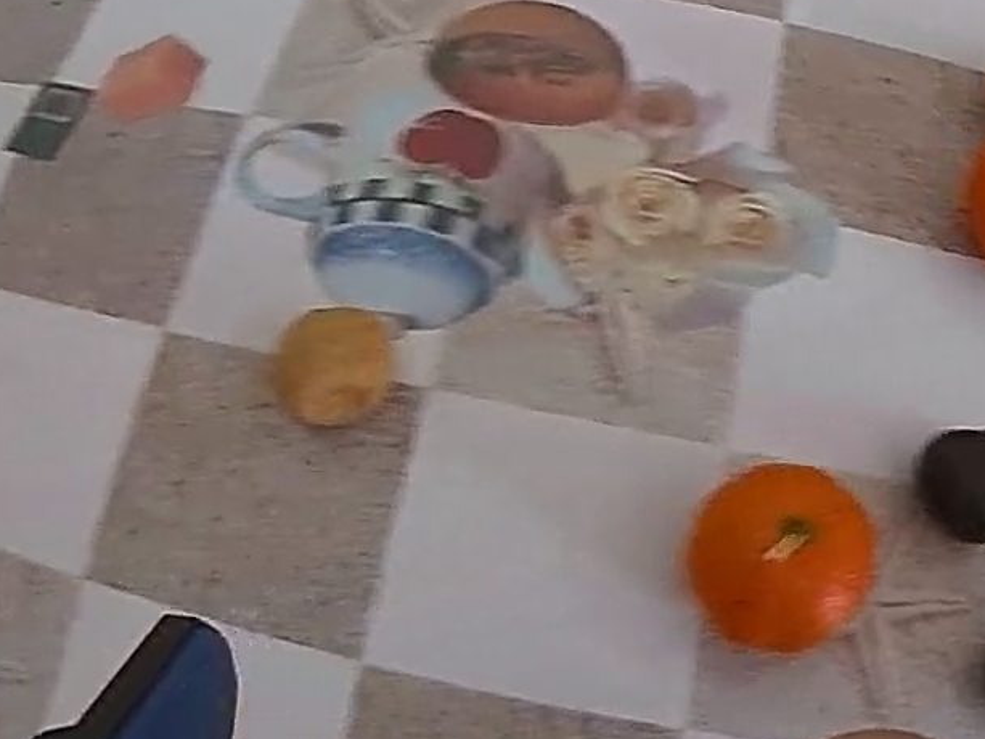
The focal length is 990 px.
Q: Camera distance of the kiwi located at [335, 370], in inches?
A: approximately 7.5 in
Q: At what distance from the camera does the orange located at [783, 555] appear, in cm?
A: approximately 17.4 cm
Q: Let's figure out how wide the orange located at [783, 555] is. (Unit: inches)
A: approximately 1.5 in
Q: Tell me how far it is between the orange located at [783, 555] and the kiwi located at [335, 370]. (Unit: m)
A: approximately 0.094 m
